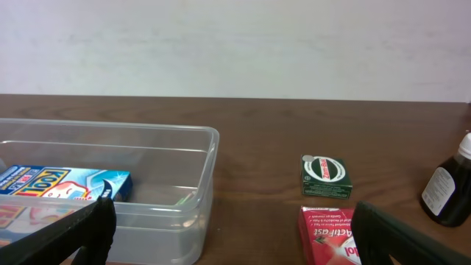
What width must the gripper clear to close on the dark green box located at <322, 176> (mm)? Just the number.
63

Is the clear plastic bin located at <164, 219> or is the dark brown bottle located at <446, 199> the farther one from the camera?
dark brown bottle

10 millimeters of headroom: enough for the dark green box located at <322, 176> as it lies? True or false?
False

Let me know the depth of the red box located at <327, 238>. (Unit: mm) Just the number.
232

